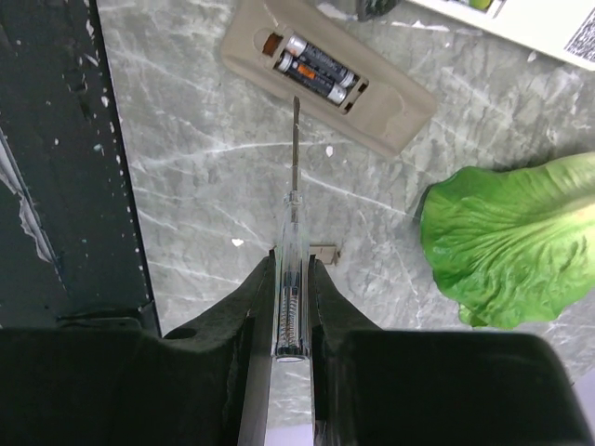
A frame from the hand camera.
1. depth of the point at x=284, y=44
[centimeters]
About 18.5 cm.
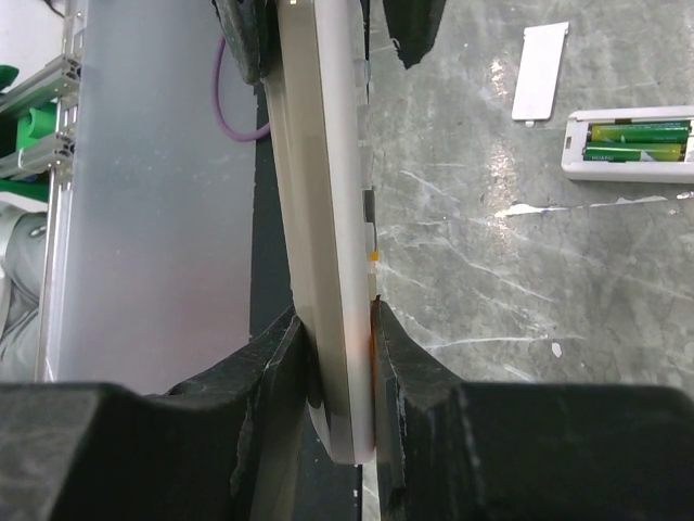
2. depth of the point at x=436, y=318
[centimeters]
About 29.3 cm.
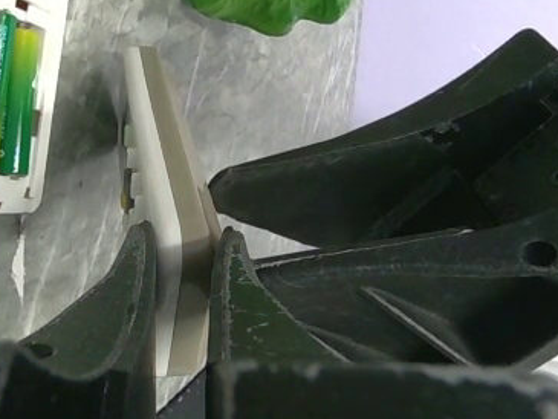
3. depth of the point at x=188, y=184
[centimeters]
About 16.2 cm.
